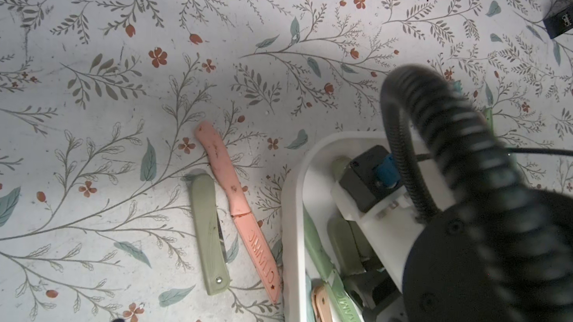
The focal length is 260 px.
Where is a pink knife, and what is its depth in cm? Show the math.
Position in the image: (206, 134)
Opposite edges: (202, 122), (279, 295)
Size in the image = √((279 - 202)² + (295 - 122)²) = 189 px
Actual size ≈ 16.7 cm
Depth = focal length · actual size / size in the image = 260 · 16.7 / 189 = 23.0 cm
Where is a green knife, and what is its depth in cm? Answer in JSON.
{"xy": [349, 317], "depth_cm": 25.6}
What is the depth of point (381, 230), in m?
0.169
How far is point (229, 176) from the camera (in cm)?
23.8
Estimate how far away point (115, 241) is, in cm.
21.9
